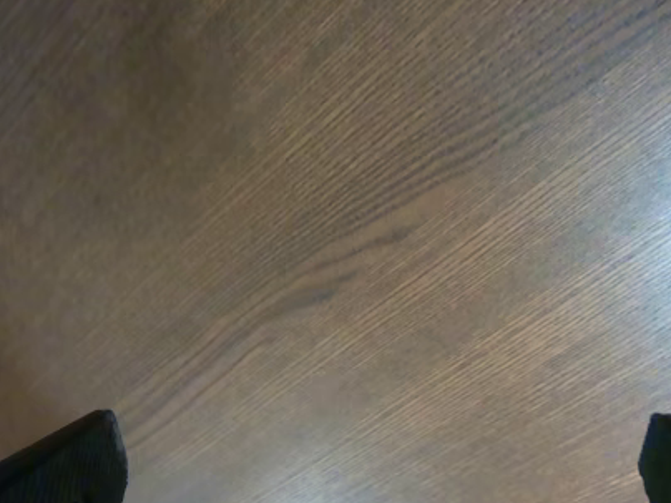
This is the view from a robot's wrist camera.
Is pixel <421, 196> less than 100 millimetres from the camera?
Nope.
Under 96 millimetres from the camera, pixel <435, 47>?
Nope.
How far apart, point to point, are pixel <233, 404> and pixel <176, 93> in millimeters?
173 millimetres.
